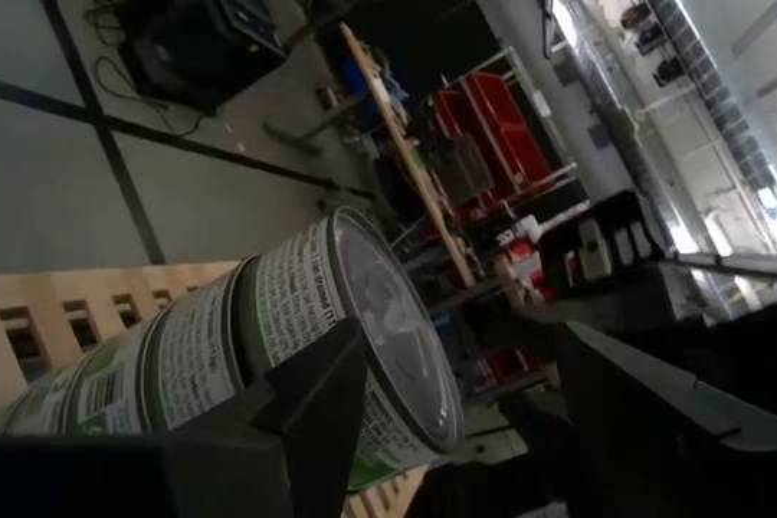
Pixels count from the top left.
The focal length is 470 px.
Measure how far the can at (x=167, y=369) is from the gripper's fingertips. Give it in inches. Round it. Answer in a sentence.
Measured from the fingertips, the can at (x=167, y=369) is 3 inches away.
